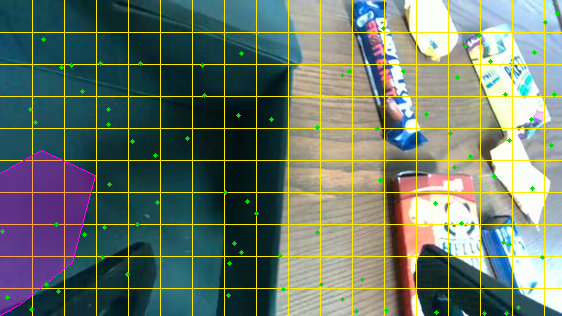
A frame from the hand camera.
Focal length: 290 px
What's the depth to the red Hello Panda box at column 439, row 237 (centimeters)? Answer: roughly 22.3 centimetres
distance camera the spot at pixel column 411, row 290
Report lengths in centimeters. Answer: roughly 22.4 centimetres
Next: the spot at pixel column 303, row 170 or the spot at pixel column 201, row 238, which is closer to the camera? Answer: the spot at pixel column 201, row 238
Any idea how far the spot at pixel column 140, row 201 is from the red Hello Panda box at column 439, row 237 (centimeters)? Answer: roughly 21.7 centimetres
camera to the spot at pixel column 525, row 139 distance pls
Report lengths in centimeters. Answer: roughly 41.4 centimetres
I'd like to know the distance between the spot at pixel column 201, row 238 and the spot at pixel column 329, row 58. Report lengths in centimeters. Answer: roughly 18.6 centimetres
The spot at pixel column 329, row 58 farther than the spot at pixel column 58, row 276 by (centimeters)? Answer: roughly 11.7 centimetres
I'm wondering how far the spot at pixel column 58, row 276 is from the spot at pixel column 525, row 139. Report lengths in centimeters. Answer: roughly 54.9 centimetres
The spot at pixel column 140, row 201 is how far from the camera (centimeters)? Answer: roughly 16.4 centimetres
